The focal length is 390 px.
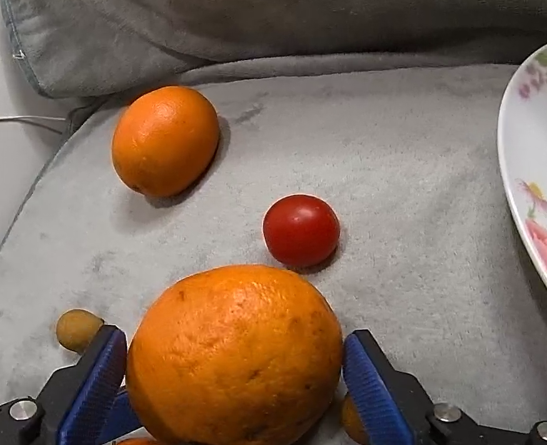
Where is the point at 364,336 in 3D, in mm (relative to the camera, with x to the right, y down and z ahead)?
(28, 34, 110)

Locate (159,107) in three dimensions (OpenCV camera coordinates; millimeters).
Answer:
(-66, -68, 214)

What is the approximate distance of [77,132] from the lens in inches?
14.36

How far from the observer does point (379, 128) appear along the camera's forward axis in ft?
0.647

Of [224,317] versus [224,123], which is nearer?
[224,317]

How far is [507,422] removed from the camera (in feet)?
0.328

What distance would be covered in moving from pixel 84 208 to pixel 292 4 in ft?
0.727

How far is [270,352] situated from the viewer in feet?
0.314

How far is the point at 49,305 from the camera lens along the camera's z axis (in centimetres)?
23.8

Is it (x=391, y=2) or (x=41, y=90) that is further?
(x=41, y=90)

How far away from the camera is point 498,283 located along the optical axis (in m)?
0.129

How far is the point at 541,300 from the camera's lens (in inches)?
4.59

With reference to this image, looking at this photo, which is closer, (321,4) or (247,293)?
(247,293)

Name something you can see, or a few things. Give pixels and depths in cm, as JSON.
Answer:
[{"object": "floral plate", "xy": [534, 214], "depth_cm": 11.2}, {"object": "large orange", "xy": [234, 359], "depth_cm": 9.3}]

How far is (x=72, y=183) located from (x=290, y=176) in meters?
0.225

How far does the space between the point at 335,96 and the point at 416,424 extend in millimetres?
198

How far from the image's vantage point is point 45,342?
218 millimetres

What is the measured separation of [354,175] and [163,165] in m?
0.107
